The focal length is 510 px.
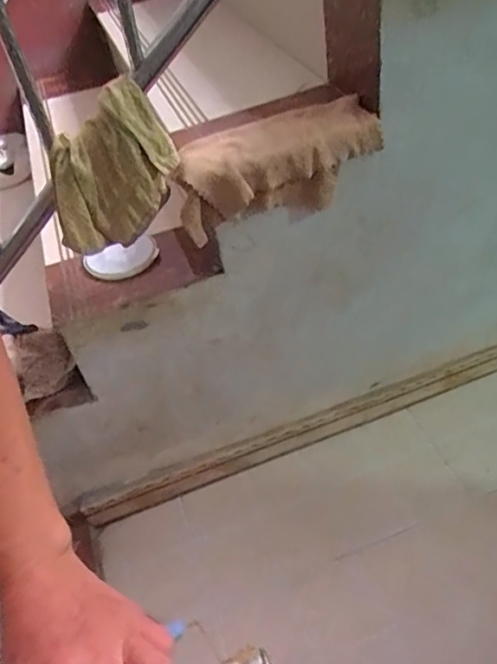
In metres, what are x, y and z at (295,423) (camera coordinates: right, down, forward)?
(0.105, 0.204, 1.143)

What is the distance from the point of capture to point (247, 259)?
78.9 centimetres

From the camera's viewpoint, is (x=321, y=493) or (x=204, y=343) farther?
(x=321, y=493)

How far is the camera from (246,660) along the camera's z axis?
1.129 feet

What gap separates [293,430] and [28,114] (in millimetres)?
915

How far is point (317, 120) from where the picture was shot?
694 mm

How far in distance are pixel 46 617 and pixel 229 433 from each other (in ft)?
2.389

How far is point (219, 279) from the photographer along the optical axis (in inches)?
31.29

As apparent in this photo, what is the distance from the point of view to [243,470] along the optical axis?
1148 mm

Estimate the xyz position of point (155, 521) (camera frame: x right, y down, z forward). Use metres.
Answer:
(-0.196, 0.398, 1.077)

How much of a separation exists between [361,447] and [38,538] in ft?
3.074

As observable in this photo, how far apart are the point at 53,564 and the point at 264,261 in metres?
0.561

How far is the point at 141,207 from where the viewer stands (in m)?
0.685

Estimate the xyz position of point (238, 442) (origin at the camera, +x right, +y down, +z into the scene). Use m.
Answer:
(-0.021, 0.232, 1.074)

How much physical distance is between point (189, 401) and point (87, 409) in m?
0.179

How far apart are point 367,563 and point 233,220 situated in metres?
0.743

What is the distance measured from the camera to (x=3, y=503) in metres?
0.342

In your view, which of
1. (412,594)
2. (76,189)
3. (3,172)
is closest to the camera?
(76,189)

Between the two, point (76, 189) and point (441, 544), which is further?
point (441, 544)

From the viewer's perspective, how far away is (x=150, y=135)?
616 millimetres

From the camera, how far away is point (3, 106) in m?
1.306

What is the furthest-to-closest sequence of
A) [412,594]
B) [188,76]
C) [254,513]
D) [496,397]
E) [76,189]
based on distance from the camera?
[496,397] > [254,513] > [412,594] > [188,76] > [76,189]
